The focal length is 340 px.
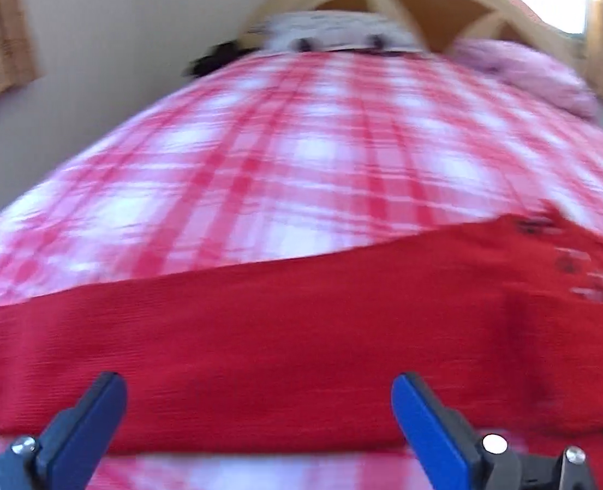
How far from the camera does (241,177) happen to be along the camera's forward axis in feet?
1.04

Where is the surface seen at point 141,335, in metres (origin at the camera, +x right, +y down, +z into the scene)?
(-0.091, 0.051, 0.171)

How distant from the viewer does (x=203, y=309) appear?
188 mm

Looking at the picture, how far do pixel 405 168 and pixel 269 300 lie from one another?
226 mm

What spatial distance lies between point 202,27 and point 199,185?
1.65 metres

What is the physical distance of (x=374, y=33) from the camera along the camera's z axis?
3.307 feet

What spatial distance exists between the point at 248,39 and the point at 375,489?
173.7 cm

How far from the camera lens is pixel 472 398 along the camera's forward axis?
0.475ft

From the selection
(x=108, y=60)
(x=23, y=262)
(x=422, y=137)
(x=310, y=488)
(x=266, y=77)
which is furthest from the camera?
(x=108, y=60)

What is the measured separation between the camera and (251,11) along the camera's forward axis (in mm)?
1376

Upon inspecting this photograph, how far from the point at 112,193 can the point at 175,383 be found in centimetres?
23.3

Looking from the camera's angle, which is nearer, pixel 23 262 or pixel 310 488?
pixel 310 488

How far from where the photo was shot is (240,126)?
42.1cm

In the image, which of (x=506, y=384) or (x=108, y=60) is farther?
(x=108, y=60)

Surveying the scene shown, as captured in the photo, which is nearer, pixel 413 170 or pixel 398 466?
pixel 398 466

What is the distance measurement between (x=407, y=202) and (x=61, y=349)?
0.29m

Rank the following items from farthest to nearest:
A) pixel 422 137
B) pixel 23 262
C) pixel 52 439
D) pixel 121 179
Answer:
1. pixel 422 137
2. pixel 121 179
3. pixel 23 262
4. pixel 52 439

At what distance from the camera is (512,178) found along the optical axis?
34.1 cm

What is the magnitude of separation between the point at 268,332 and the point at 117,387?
0.317 feet

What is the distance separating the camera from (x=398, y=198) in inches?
11.67

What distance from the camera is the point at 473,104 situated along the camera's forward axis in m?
0.63

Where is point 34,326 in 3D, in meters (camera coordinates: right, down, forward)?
(-0.173, 0.049, 0.162)

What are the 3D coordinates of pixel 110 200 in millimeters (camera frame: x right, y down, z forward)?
(-185, -48, 288)
